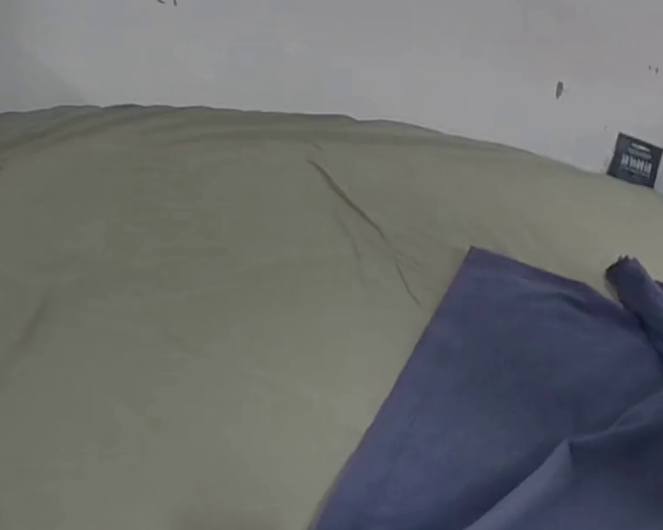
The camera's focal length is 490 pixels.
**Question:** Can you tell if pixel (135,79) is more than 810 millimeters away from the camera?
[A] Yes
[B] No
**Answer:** A

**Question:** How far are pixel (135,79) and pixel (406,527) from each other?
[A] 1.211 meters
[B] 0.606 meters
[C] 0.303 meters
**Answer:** A

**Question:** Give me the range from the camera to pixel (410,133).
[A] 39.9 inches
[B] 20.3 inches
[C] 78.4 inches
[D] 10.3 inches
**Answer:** A

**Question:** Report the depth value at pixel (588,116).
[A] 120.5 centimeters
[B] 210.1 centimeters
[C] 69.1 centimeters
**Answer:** A

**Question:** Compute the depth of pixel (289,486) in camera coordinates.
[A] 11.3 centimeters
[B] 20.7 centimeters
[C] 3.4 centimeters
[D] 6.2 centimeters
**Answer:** B

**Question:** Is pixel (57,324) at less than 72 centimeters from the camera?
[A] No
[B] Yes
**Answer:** B

